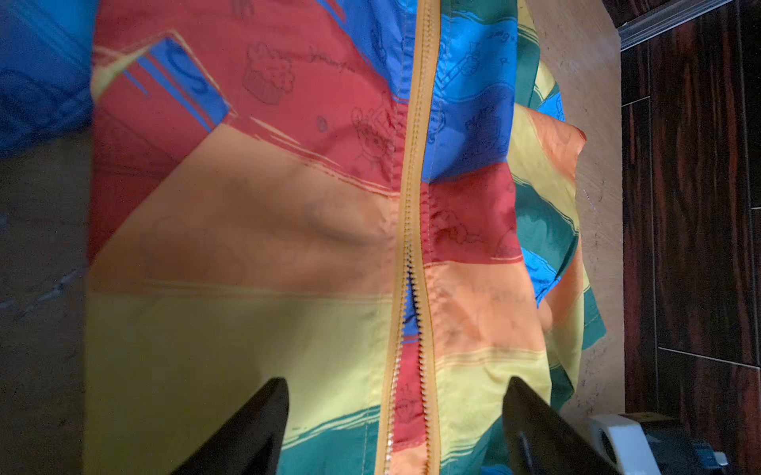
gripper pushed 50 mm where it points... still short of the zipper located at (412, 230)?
yes
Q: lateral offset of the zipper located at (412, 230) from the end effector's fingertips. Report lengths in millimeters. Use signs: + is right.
+14
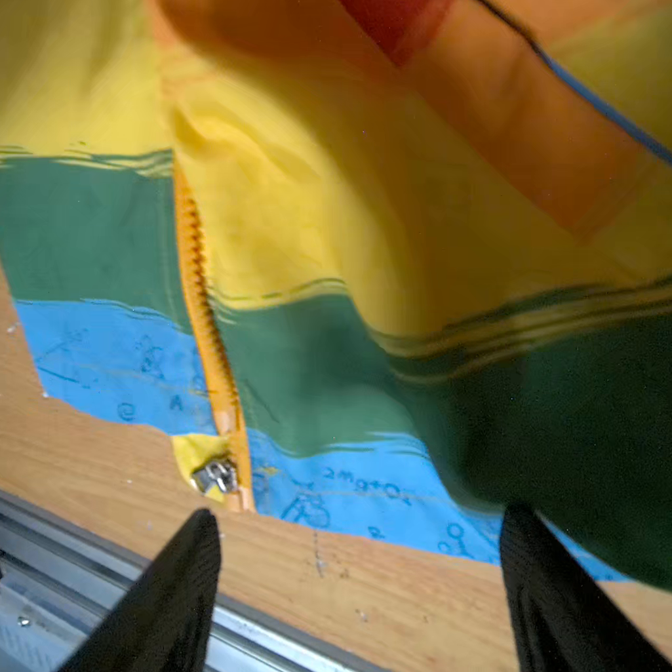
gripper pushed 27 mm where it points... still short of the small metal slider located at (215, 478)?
yes
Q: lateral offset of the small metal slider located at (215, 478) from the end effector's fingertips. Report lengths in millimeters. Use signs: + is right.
-53
